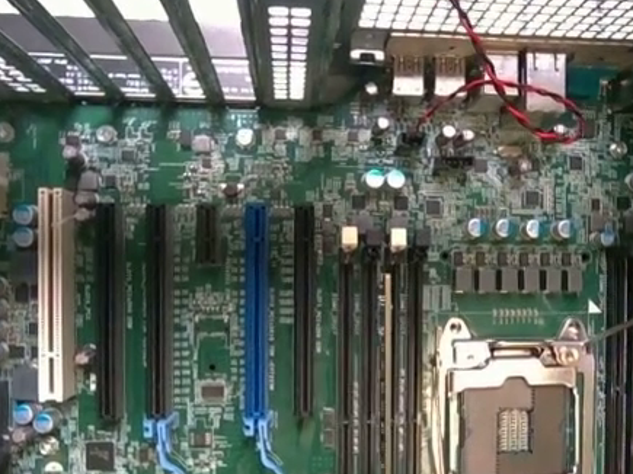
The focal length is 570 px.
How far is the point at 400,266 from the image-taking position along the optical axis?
0.825 ft

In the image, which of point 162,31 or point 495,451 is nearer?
point 162,31

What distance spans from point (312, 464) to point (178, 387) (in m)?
0.07

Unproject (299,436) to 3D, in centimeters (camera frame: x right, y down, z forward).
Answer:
(-0.8, 8.8, 24.7)

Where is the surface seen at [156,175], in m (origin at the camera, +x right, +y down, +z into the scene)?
(-0.068, -0.026, 0.252)

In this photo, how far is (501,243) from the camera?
0.843 feet

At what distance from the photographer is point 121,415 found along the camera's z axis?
0.24 m

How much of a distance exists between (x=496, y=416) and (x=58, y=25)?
0.740 ft

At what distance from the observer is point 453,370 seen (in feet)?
0.82

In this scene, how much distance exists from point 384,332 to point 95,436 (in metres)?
0.13

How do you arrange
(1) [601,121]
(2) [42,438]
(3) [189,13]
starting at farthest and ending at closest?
(1) [601,121]
(2) [42,438]
(3) [189,13]

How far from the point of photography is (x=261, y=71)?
21.3cm

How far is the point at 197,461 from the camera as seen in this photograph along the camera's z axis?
0.800 feet

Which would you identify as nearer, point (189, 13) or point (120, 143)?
point (189, 13)

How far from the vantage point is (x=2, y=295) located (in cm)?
24.3

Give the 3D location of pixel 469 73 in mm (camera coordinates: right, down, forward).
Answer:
(67, -72, 254)

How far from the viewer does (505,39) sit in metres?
0.23

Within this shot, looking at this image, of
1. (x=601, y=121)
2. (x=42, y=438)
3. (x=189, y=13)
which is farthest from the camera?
(x=601, y=121)

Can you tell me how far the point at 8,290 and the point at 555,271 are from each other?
236mm

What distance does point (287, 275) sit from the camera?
25.2 centimetres

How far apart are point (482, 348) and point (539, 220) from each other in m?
0.06

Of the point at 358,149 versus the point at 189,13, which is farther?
the point at 358,149

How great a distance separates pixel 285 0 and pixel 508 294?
163 millimetres
